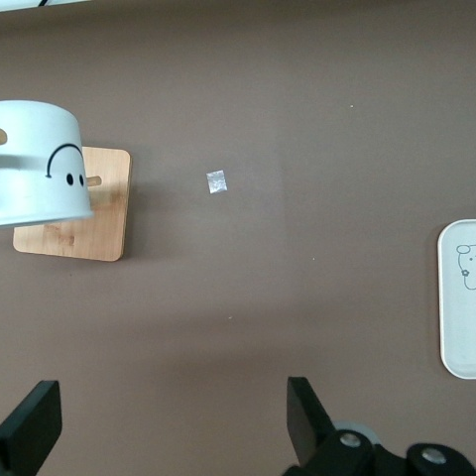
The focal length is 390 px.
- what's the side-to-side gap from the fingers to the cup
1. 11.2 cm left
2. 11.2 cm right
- 1
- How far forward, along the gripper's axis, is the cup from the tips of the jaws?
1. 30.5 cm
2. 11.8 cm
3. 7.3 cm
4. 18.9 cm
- 2
